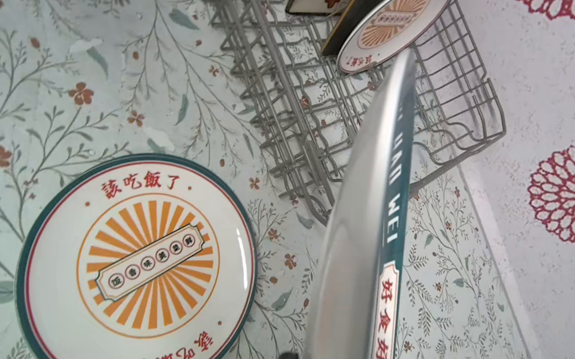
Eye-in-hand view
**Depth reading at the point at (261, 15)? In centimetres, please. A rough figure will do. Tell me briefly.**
Roughly 44 cm.

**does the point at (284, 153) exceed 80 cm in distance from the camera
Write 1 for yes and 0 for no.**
0

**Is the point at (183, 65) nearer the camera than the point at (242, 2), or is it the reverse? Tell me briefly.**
The point at (183, 65), by the look of it.

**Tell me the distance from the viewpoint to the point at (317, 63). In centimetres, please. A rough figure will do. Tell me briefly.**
That's 49 cm.

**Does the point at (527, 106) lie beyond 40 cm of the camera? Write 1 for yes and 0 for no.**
1

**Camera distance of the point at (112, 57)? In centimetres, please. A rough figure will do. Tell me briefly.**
I'd estimate 34 cm.

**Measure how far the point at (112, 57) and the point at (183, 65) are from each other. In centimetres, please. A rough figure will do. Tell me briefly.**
Looks like 7 cm.

